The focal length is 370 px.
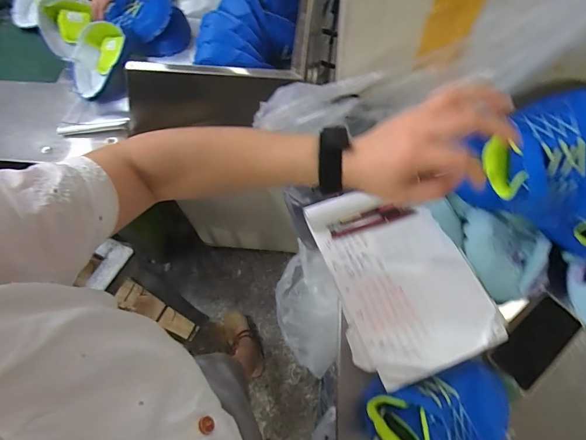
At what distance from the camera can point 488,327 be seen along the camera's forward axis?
49.8 centimetres

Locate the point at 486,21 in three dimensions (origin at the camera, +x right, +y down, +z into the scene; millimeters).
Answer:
(232, -237, 443)

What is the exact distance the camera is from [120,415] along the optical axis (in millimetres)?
245

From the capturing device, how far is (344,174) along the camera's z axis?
1.122 ft

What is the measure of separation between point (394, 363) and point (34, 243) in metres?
0.429

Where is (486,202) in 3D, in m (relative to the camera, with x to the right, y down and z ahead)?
(0.295, -0.027, 0.563)

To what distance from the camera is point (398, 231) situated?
56.4cm

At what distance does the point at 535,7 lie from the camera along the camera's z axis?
1.371ft

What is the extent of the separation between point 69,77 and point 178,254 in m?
0.746

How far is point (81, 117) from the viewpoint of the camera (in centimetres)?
91.1

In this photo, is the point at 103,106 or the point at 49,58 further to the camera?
the point at 49,58

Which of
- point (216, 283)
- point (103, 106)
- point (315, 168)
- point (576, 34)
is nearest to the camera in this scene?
point (315, 168)

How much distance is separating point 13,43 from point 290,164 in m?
1.185

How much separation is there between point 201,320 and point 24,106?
0.789m

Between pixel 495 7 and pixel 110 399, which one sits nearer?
pixel 110 399

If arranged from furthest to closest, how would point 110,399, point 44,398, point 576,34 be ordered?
1. point 576,34
2. point 110,399
3. point 44,398

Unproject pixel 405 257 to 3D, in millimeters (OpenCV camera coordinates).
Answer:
(169, 56, 554)

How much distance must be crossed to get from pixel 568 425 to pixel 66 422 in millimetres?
816

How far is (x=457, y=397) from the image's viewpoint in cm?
47.6

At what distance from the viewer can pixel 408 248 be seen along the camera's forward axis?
0.556 m

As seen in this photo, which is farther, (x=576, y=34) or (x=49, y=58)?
(x=49, y=58)

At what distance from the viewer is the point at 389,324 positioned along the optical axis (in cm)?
51.8

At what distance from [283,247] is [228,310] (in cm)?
33.6
